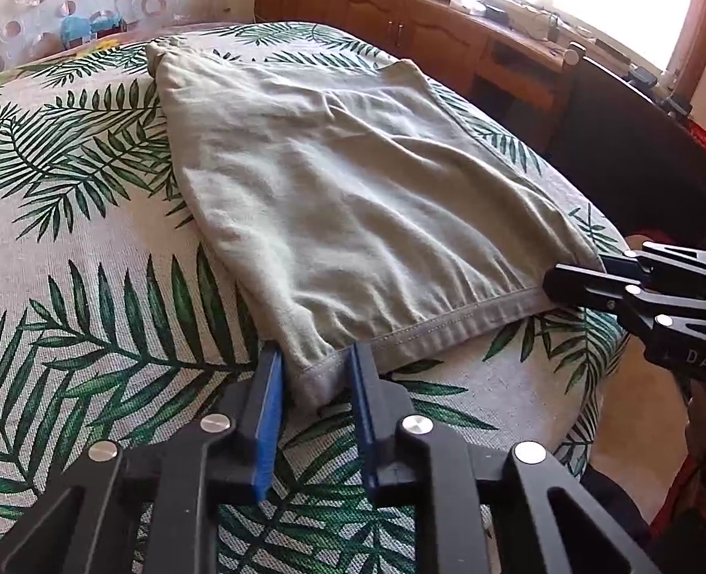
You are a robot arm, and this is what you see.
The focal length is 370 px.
**Can you tell how far the bed located at (25, 281) is from the camera in mm? Number only.**
115

**What's the depth to the pants located at (355, 197) in mm? Number only.**
170

**The bed located at (25, 281) is how far from the pants located at (355, 197) in mm? Number only.**
158

**How long would a straight line from point (292, 140) to point (251, 270) be in mm? Number only.**
88

**From this vantage point, how far off is point (144, 366) in mm? Number only.**
114

**depth of point (340, 439)
I need it in mm. Number only.**
118

**At what distance from the camera does point (471, 118) appear in mm? Number only.**
289

**Tell me the distance between the camera and point (185, 328). I need it in mm. Number only.**
127

